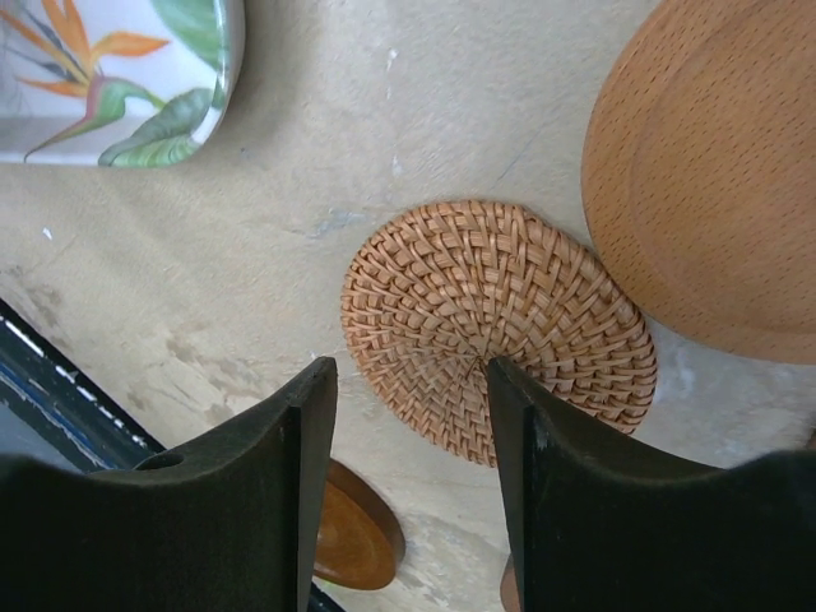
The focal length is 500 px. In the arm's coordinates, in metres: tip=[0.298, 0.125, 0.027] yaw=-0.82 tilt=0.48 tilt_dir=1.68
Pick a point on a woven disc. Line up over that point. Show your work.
Woven disc: pixel (457, 286)
Going straight down, the gripper lands at: (425, 346)
Offset right in the picture ≈ 0.010 m
Offset up in the picture ≈ 0.024 m
Picture right, in the arm's axes = (cos(yaw), sin(yaw)) = (cos(-0.82), sin(-0.82)) = (0.682, -0.731)
Picture up, in the arm's axes = (-sin(yaw), cos(yaw)) = (0.731, 0.682)
Move = offset right × picture right + offset up × picture up = 0.010 × (0.682, -0.731) + 0.024 × (0.731, 0.682) = (0.024, 0.009) m
Goal = tip + move = (0.298, 0.125) + (0.024, 0.009) = (0.322, 0.134) m
Distance to move = √(0.024² + 0.009²) = 0.026 m
Lined up already (within 0.02 m)? 0.026 ≥ 0.02, so no
